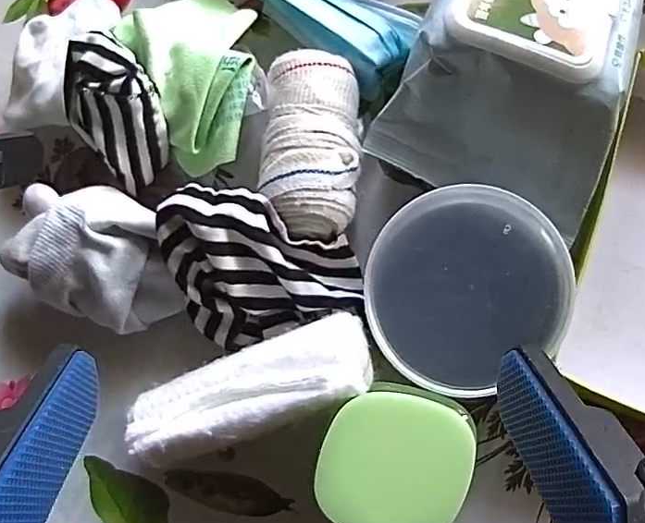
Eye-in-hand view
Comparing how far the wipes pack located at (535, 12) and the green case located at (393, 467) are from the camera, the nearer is the green case.
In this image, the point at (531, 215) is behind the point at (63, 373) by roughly 7.6 cm.
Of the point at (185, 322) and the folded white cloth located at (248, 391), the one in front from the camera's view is the folded white cloth located at (248, 391).
